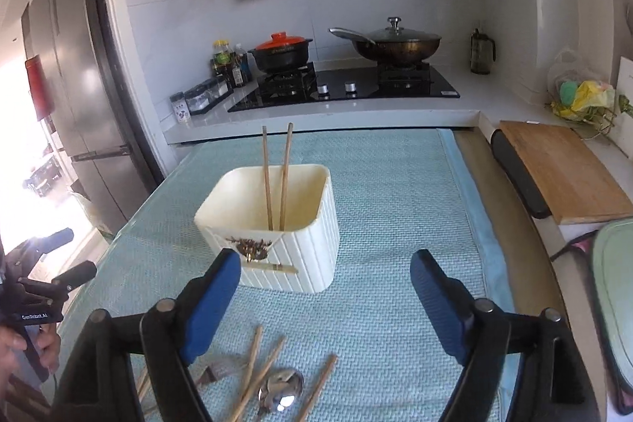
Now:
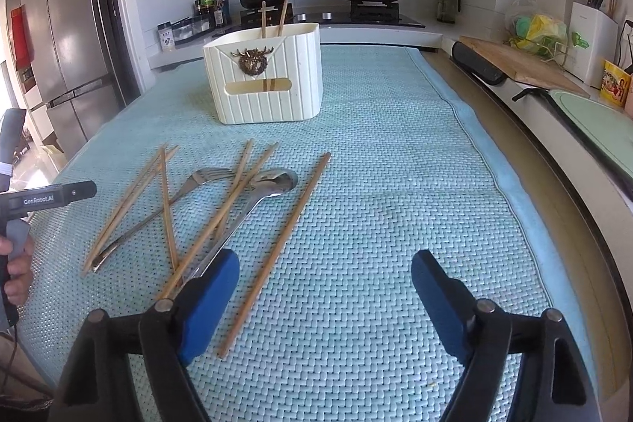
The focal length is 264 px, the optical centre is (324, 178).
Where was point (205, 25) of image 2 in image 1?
[223, 88]
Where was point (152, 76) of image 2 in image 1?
[171, 152]
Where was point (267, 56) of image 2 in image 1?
[266, 248]
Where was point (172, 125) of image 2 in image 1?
[184, 265]
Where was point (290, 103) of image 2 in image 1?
[299, 282]
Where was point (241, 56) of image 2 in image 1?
[237, 243]
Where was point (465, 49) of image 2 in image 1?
[507, 146]
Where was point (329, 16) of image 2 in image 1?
[352, 87]
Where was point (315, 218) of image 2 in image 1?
out of view
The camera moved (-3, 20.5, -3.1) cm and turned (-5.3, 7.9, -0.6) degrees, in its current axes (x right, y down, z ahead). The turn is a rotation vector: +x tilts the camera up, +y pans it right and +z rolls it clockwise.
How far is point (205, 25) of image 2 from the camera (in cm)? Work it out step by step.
In image 1: (223, 88)
Lens distortion: too large to triangulate
Estimated depth ≈ 95.9 cm
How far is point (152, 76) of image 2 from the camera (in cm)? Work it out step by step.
In image 1: (171, 152)
Lens distortion: too large to triangulate
Estimated depth ≈ 79.2 cm
